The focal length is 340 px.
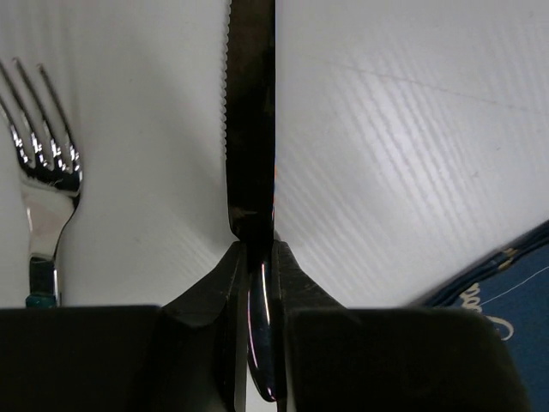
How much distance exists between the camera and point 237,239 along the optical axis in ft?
0.47

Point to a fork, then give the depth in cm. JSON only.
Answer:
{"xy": [45, 172], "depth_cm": 12.8}

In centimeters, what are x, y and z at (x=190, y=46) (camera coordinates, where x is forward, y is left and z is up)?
(11.5, 3.0, 5.6)

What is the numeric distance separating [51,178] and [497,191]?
0.592 feet

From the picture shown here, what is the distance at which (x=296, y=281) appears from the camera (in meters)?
0.10

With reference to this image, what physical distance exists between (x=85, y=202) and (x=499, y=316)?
196 mm

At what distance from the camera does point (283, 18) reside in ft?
0.37

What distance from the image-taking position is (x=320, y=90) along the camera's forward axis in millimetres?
122

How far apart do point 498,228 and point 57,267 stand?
0.634ft

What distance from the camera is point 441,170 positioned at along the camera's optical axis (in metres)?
0.14

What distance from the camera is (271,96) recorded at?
12.0 centimetres

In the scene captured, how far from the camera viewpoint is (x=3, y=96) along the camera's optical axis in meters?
0.12

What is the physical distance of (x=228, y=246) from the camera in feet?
0.47

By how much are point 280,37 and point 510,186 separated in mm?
111

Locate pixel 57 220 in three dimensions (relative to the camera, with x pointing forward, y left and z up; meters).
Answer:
(0.136, 0.090, -0.004)

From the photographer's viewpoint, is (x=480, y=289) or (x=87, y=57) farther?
(x=480, y=289)

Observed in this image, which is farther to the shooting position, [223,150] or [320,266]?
[320,266]

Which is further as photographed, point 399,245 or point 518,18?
point 399,245

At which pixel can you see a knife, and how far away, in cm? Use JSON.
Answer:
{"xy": [250, 129], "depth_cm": 12.4}
